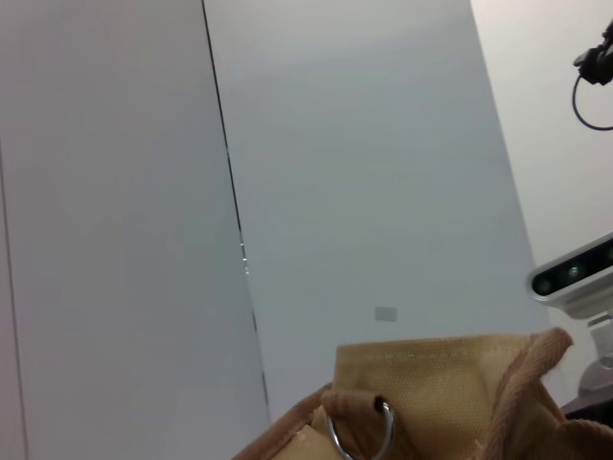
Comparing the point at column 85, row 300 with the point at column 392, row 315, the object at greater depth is the point at column 392, row 315.
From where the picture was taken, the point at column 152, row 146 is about 77 centimetres away.
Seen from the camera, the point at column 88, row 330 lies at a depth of 60 centimetres.
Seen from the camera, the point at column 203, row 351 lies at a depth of 75 centimetres.
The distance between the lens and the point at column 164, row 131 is 80 centimetres.
